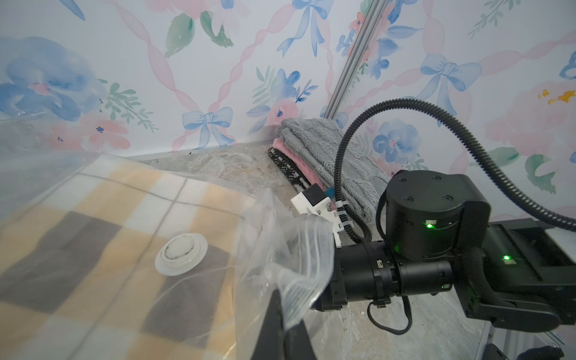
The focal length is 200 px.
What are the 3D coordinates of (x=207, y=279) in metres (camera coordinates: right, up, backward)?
(-0.088, -0.102, -0.229)

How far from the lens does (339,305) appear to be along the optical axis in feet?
0.632

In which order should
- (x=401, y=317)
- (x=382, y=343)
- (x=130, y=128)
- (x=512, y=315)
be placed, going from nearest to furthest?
(x=512, y=315), (x=382, y=343), (x=401, y=317), (x=130, y=128)

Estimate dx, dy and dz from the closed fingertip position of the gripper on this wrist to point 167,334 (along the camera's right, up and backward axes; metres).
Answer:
(-0.106, -0.078, -0.087)

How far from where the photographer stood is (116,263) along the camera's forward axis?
0.214m

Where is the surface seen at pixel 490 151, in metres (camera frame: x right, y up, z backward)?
(0.528, 0.078, -0.513)

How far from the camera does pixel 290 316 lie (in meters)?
0.075

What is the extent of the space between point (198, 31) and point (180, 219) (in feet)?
1.274

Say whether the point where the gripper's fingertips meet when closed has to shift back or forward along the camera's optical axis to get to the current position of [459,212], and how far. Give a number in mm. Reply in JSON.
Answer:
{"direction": "forward", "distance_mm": 66}

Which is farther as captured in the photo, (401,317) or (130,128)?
(130,128)

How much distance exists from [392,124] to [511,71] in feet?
0.908

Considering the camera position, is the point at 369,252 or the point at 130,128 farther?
the point at 130,128

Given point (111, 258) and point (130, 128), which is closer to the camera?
point (111, 258)

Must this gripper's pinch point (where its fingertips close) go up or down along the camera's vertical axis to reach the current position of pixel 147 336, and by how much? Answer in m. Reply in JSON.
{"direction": "down", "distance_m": 0.076}

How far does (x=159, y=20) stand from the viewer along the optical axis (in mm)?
388

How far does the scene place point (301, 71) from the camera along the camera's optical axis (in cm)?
65.3

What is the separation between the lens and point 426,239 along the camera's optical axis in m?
0.174

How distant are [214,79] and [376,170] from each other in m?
0.505

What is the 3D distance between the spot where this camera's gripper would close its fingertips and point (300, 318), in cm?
2.2

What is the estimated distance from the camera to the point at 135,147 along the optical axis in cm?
49.5

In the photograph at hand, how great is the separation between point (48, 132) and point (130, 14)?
0.868ft

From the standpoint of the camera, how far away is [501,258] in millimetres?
179

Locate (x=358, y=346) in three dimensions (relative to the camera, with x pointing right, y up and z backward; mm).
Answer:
(129, -263, -347)

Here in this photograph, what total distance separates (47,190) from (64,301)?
0.488 feet

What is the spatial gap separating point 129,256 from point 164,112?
37.8 centimetres

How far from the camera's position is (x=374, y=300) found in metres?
0.216

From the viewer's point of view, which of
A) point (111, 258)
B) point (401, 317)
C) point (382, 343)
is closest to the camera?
point (111, 258)
